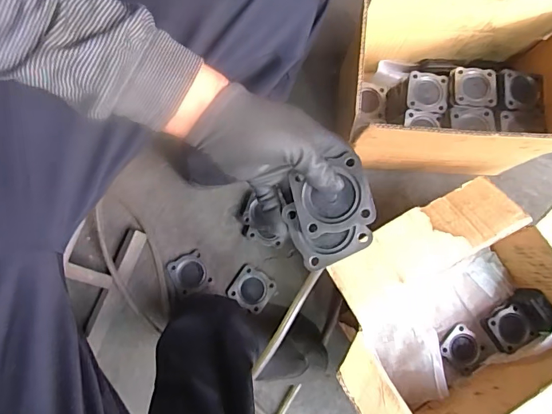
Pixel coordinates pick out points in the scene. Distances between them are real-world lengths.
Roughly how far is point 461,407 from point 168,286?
0.52 m

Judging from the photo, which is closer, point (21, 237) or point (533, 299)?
point (21, 237)

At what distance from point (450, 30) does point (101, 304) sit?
73.6 cm

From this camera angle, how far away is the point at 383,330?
72.8cm

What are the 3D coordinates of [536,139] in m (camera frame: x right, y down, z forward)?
(0.358, -0.093, 0.599)

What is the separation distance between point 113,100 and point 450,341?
694mm

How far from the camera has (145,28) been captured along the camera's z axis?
1.033 feet

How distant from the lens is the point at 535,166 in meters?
0.86

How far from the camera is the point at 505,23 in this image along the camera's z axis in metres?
0.69

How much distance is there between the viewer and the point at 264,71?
431 mm

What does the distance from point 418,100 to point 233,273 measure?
438 millimetres

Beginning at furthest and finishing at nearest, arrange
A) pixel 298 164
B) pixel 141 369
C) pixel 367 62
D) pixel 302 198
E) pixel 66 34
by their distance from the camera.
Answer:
1. pixel 367 62
2. pixel 141 369
3. pixel 302 198
4. pixel 298 164
5. pixel 66 34

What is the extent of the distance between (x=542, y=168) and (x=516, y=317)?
30.1cm

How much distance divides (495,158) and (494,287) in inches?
9.44

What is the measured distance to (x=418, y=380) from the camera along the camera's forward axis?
0.71 metres

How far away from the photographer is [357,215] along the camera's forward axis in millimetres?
398

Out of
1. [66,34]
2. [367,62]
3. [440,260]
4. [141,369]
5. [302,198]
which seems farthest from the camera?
[367,62]

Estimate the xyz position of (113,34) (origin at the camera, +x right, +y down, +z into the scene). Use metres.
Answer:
(-0.112, -0.119, 0.299)

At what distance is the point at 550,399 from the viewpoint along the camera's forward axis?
640 millimetres

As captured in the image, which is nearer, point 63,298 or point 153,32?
point 153,32

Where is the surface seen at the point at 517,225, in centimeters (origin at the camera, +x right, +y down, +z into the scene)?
(36.8, 2.8, 66.3)

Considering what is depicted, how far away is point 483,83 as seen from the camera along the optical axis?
72.7 centimetres

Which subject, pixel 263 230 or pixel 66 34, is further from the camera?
pixel 263 230
